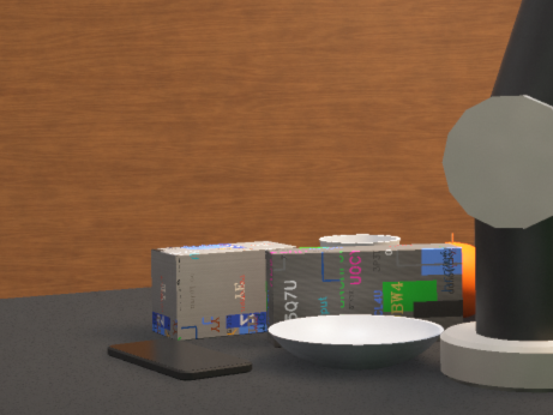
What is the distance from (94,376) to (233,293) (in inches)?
8.71

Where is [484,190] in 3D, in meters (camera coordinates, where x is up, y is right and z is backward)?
(0.014, 0.161, -1.028)

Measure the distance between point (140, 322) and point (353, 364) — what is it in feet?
1.127

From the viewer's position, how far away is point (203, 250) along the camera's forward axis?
4.215 ft

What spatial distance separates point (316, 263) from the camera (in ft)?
3.988

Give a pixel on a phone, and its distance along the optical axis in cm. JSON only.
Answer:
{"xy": [179, 359], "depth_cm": 112.2}

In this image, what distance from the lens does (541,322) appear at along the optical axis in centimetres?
104.2

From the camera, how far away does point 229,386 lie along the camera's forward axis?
1049 mm

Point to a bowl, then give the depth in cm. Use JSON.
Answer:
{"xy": [355, 334], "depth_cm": 120.4}

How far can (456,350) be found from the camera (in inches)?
41.35

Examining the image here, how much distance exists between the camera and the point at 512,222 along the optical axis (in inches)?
40.23

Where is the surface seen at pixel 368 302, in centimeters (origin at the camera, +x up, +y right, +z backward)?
(-8.8, 8.5, -122.7)

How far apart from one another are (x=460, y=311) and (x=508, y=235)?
21.5 centimetres

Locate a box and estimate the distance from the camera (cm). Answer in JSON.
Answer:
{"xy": [210, 289], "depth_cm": 126.6}

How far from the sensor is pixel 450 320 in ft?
4.074

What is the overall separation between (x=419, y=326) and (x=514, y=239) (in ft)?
0.568

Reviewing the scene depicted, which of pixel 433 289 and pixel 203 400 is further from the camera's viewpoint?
pixel 433 289

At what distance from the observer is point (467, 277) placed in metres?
1.331
